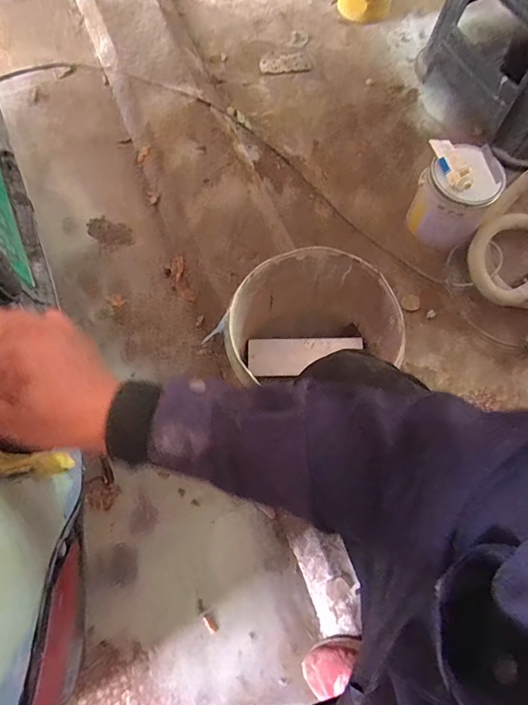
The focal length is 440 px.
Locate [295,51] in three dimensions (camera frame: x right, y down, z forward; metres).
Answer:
(0.093, -0.893, 1.287)

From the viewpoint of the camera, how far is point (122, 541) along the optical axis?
819 mm

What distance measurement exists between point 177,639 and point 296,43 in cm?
153.3

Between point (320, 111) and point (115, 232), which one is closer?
point (115, 232)

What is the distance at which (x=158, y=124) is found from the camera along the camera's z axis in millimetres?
1123

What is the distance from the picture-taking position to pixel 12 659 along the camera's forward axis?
352mm

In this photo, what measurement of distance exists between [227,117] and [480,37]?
91.4 centimetres

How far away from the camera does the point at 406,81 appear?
4.064ft

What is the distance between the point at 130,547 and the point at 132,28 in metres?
1.361

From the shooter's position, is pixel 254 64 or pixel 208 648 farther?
pixel 254 64

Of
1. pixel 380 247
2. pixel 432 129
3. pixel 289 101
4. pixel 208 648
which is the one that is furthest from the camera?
pixel 289 101

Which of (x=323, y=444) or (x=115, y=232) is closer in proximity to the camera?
(x=323, y=444)

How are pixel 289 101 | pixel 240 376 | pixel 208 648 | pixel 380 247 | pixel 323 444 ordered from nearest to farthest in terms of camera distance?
pixel 323 444 → pixel 240 376 → pixel 208 648 → pixel 380 247 → pixel 289 101

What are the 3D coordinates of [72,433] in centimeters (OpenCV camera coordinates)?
(-14.7, 6.2, 34.1)

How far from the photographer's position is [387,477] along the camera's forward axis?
0.318 meters

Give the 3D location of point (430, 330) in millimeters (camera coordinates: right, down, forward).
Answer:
(360, -47, 939)

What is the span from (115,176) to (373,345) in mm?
779

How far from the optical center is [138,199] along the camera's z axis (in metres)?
1.077

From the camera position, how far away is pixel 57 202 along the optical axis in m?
1.073

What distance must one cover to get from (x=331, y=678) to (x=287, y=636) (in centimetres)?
10.3

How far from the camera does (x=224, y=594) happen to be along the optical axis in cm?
79.5

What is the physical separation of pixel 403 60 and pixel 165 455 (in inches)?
55.89

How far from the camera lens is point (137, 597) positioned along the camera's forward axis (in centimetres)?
79.6
